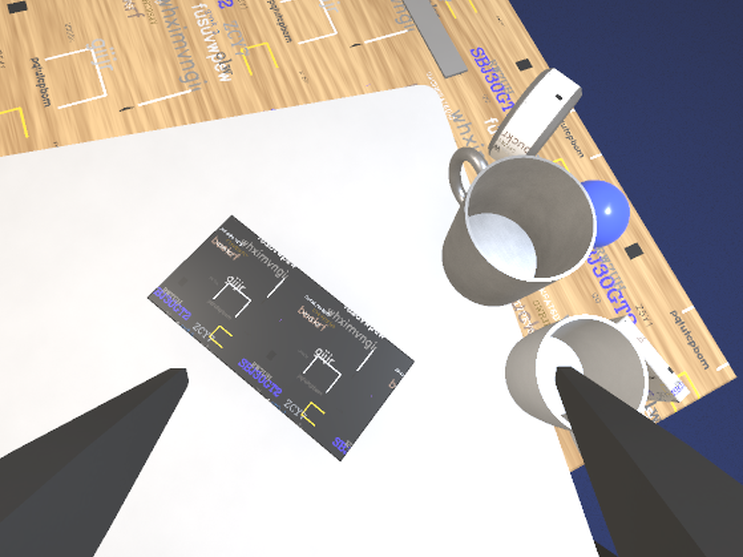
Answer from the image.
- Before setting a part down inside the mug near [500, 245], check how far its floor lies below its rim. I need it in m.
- Roughly 0.095 meters
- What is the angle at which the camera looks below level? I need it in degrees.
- Roughly 77 degrees
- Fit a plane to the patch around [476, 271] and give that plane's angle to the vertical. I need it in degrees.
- Roughly 1 degree
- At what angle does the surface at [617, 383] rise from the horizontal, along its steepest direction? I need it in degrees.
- Roughly 88 degrees
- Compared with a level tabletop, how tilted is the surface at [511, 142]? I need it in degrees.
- Roughly 70 degrees
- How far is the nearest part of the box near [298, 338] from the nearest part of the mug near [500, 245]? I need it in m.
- Roughly 0.070 meters
